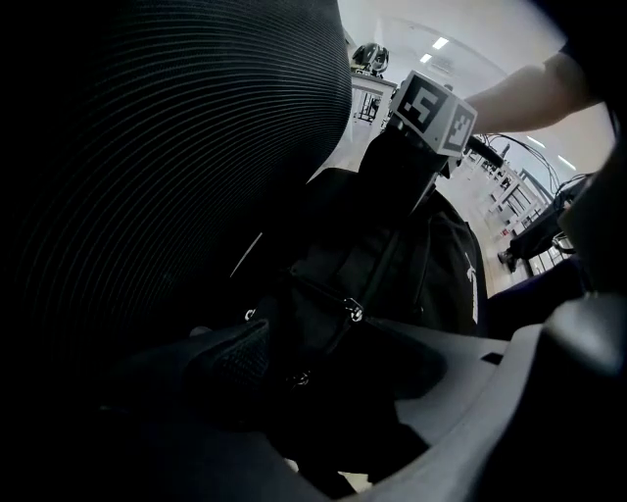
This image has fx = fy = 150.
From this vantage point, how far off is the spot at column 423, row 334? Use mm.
Looks like 56 mm.
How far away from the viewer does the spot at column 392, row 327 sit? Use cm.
Around 6.3 cm.
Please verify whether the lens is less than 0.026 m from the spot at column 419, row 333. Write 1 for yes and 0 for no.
0
